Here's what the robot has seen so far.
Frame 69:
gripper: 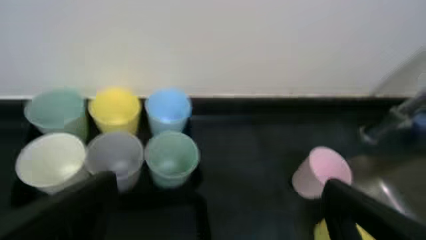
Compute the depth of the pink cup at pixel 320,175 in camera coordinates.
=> About 38.7 centimetres.
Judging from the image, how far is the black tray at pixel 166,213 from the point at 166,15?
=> About 30.5 centimetres, straight-line.
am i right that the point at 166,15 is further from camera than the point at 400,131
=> nope
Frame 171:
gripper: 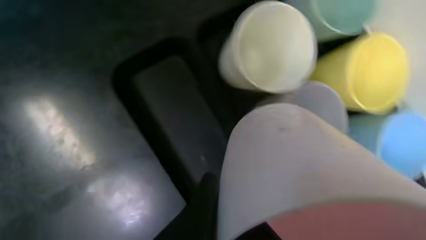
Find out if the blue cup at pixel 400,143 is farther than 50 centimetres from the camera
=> nope
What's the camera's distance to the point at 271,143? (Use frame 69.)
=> 48.9 centimetres, roughly.
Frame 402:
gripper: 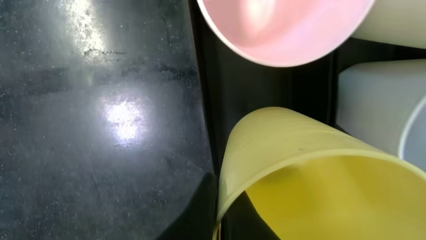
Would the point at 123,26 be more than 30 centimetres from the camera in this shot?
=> nope
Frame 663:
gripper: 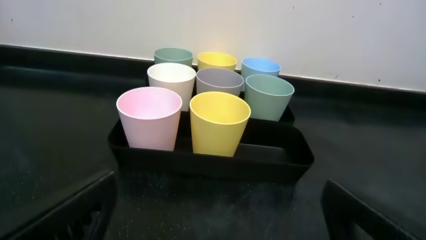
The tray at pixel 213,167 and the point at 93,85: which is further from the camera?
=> Farther: the point at 93,85
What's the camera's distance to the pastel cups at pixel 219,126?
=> Maybe 24.6 centimetres.
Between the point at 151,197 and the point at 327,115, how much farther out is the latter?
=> The point at 327,115 is 21.8 centimetres farther back.
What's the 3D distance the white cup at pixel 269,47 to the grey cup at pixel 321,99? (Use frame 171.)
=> Around 7.2 centimetres, point to point.
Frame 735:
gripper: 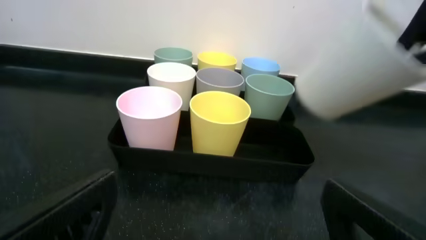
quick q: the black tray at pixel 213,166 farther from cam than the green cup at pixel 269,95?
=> nope
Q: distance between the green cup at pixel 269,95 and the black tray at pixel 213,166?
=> I get 13.9 centimetres.
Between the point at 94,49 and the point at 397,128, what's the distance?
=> My estimate is 68.9 centimetres.
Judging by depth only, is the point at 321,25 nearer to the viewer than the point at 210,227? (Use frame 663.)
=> nope
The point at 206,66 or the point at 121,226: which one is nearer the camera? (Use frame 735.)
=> the point at 121,226
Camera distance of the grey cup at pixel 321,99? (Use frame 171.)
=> Around 20.9 centimetres.
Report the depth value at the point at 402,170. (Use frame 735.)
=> Maybe 33.7 centimetres.
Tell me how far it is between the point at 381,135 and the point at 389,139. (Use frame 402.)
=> ~0.6 centimetres
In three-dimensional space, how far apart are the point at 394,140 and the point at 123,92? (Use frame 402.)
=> roughly 18.5 centimetres
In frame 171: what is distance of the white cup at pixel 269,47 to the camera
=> About 19.9 centimetres from the camera.
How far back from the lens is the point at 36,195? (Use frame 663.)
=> It's 24.2 centimetres away.
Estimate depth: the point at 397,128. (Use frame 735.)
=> It's 45.3 centimetres away.
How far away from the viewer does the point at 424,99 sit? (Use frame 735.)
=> Its depth is about 51.1 centimetres.
